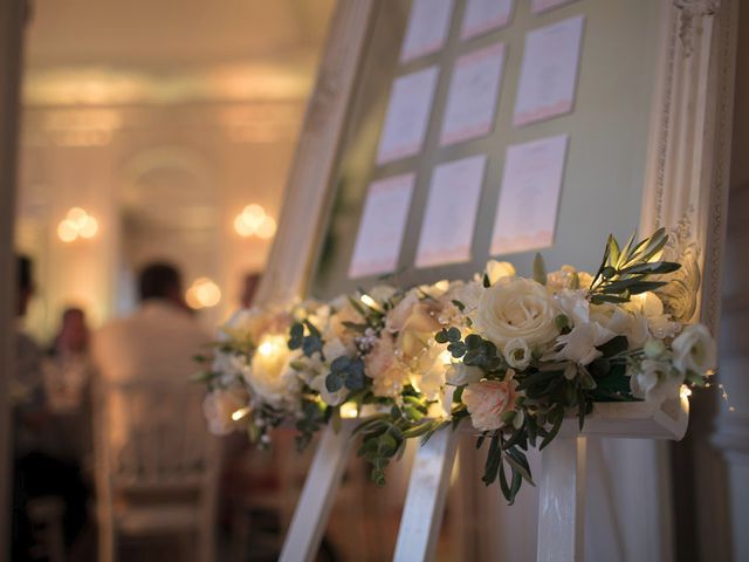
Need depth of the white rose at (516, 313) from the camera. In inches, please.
The white rose at (516, 313) sits about 60.9 inches away.
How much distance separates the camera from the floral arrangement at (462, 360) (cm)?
156.5 centimetres or so.
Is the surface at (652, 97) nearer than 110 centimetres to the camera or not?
No.
